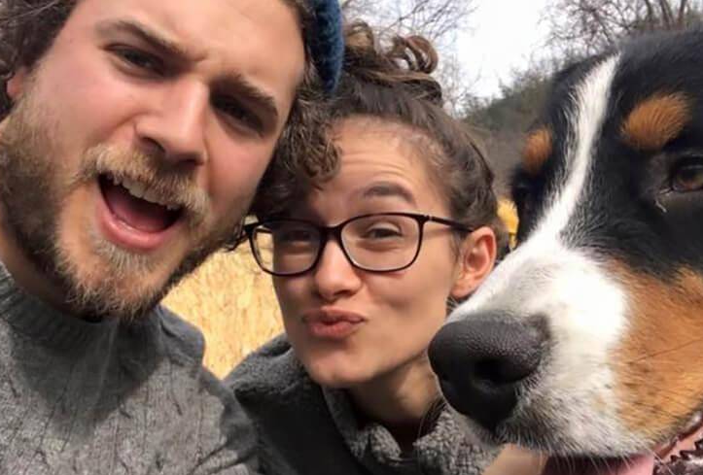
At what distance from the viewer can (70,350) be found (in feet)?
9.15

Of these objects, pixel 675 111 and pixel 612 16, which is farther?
pixel 612 16

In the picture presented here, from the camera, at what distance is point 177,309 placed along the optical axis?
7.90 m

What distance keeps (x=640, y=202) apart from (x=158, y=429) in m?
1.61

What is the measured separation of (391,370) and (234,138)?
2.90ft

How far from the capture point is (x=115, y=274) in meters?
2.70

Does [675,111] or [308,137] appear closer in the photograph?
[675,111]

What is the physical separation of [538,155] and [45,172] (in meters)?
1.34

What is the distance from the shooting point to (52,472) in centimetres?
265

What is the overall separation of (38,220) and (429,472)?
1.38 m

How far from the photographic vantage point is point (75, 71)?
2.76m

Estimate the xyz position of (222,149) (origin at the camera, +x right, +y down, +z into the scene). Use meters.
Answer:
(-0.38, -0.26, 2.87)

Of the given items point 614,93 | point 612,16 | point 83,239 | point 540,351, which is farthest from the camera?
point 612,16

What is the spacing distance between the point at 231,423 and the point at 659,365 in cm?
165

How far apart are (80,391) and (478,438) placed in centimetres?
126

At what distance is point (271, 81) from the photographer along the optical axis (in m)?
2.96

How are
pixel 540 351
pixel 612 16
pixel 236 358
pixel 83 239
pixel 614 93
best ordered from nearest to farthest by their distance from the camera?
pixel 540 351
pixel 614 93
pixel 83 239
pixel 236 358
pixel 612 16

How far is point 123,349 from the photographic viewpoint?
303 cm

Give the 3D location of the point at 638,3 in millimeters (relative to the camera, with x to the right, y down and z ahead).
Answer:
(3950, -3227, 13267)

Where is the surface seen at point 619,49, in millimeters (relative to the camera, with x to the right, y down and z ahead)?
(719, -505, 2580)

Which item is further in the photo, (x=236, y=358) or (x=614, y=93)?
(x=236, y=358)

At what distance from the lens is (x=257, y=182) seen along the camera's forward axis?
3054 mm

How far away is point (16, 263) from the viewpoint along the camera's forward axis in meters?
2.76
